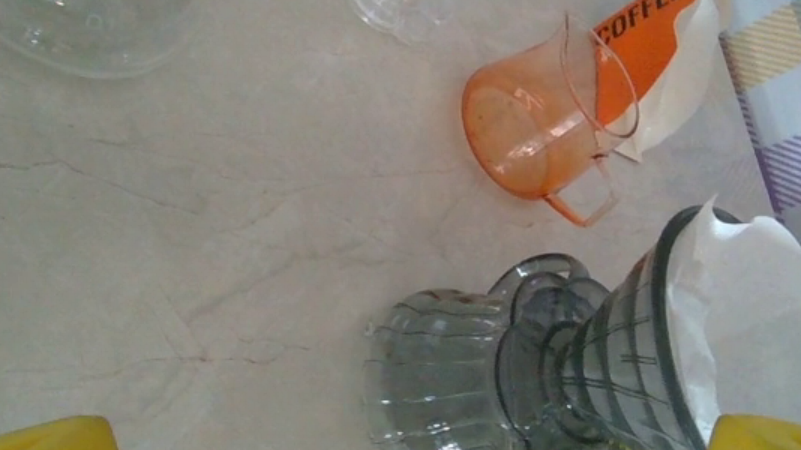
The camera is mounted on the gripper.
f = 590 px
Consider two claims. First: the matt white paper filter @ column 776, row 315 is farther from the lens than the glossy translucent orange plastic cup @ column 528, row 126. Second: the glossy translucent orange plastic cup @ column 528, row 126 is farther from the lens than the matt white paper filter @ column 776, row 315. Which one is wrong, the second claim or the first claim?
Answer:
the first claim
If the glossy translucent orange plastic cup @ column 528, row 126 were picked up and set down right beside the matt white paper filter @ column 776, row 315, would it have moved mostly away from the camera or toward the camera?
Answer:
toward the camera
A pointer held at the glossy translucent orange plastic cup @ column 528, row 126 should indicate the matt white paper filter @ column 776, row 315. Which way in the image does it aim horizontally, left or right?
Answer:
right
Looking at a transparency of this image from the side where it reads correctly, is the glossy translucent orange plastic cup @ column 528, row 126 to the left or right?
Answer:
right
